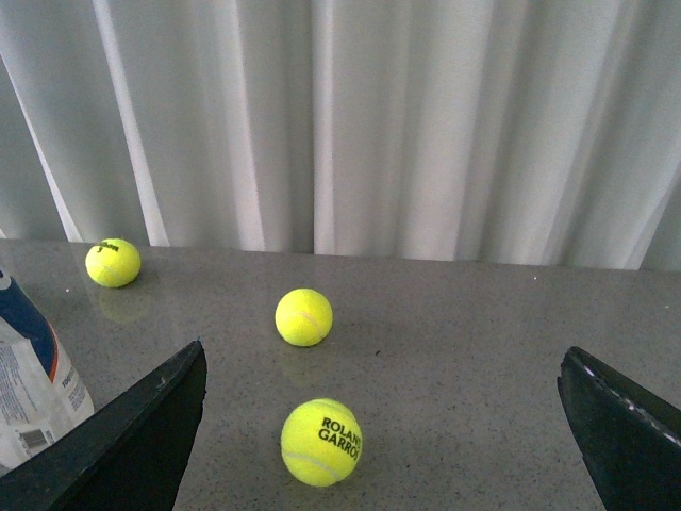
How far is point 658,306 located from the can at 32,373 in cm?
74.8 centimetres
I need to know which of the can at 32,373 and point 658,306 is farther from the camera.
Point 658,306
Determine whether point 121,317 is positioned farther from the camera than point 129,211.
Nope
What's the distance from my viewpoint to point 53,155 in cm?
63.1 centimetres
